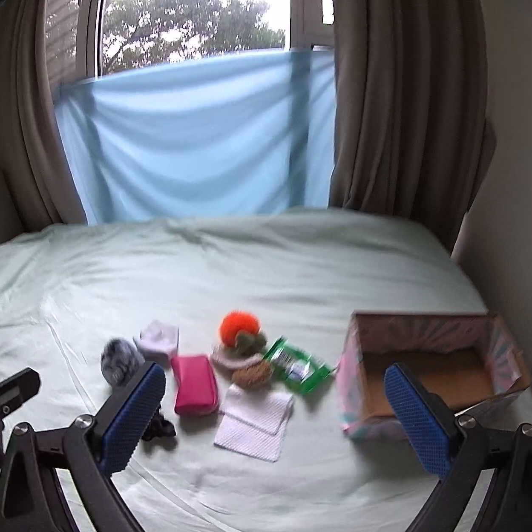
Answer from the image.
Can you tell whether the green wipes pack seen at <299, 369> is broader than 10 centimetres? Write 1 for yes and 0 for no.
0

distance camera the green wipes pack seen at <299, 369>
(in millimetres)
Looks like 400 millimetres.

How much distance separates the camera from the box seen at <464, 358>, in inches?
Looks like 15.6 inches.

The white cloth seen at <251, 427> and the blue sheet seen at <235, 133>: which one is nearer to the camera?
The white cloth is closer.

